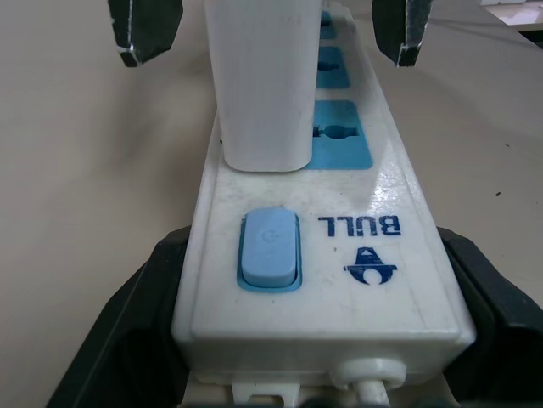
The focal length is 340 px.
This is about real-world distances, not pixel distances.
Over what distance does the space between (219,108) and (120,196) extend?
73 millimetres

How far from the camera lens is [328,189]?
8.5cm

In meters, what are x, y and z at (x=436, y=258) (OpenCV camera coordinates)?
(0.035, 0.011, 0.071)

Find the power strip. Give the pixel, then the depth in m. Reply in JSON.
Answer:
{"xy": [382, 255], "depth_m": 0.072}

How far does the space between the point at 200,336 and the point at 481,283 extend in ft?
0.18

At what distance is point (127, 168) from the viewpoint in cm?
14.3

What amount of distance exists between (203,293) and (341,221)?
35mm

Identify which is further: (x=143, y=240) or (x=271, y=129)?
(x=143, y=240)

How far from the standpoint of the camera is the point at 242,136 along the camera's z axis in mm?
81

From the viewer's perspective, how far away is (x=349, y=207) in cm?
8.1

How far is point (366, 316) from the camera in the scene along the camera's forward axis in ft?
0.21

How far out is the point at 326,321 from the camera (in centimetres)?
6.2

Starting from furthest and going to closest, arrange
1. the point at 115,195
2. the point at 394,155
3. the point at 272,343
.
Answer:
1. the point at 115,195
2. the point at 394,155
3. the point at 272,343

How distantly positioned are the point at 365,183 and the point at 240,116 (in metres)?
0.04

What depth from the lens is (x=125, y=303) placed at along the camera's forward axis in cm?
6.5

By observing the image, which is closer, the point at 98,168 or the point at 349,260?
the point at 349,260

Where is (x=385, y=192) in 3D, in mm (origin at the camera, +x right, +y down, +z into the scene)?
(29, -3, 84)

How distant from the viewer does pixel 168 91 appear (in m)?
0.18
